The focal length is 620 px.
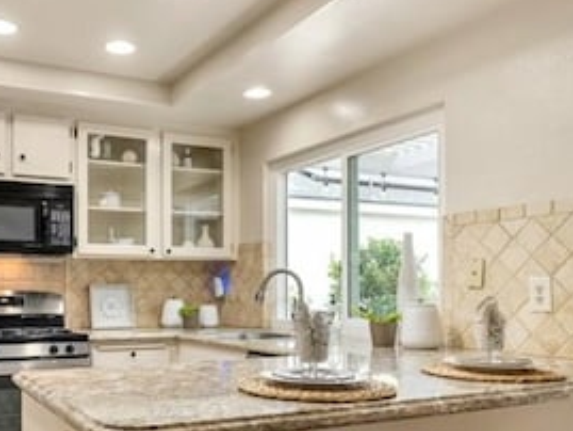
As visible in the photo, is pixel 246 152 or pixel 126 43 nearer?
pixel 126 43

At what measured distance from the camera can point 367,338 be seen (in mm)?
3286

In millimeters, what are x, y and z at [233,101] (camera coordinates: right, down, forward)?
(-333, -639, 3699)

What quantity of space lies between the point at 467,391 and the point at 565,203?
103 centimetres

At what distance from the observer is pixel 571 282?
7.69 feet

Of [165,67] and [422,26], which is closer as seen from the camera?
[422,26]

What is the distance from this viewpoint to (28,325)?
358 cm

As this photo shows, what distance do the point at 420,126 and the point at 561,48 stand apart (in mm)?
708

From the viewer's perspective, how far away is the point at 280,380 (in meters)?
1.55

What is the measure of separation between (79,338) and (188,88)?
4.98 ft

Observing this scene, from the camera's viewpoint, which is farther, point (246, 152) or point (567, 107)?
point (246, 152)

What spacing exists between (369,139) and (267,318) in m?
1.37

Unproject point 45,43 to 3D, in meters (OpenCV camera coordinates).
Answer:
(-1.19, -0.83, 3.02)

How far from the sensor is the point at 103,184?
3877 mm

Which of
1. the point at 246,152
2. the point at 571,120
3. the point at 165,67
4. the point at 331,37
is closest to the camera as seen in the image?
the point at 571,120

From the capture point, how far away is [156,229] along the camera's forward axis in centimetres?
401

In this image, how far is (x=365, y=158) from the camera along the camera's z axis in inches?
140

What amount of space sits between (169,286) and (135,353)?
0.80 meters

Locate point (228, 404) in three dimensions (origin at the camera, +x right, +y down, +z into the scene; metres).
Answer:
(-0.13, 0.42, 1.34)

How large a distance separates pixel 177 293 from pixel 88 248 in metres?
0.85

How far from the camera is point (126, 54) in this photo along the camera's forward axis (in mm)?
3241

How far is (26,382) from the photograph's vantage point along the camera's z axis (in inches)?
59.1

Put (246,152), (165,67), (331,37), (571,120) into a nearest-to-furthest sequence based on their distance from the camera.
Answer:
(571,120) < (331,37) < (165,67) < (246,152)
